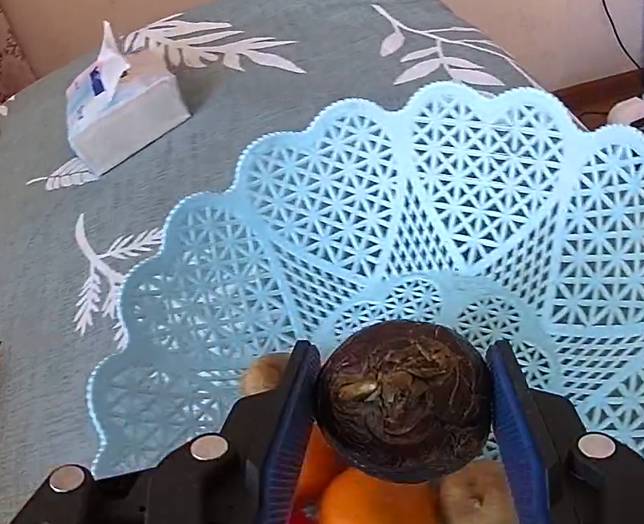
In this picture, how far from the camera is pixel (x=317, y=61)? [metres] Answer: 0.365 m
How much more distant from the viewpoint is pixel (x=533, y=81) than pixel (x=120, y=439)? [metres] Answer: 0.113 m
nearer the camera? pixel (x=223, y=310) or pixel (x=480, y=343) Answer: Pixel (x=480, y=343)
